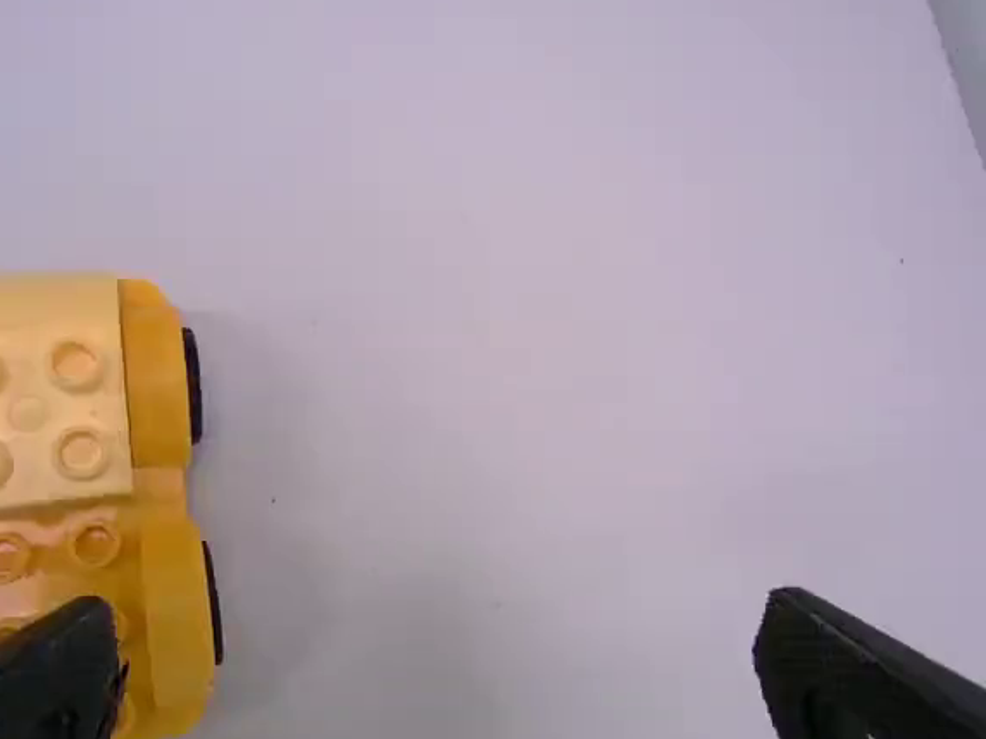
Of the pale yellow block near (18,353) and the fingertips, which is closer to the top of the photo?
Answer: The pale yellow block near (18,353)
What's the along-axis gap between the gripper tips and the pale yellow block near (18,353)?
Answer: About 3.9 centimeters
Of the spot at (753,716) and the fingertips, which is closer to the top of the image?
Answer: The fingertips
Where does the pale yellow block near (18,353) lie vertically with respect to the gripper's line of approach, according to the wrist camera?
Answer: 2.6 centimeters up
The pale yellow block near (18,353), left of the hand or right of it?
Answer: Left
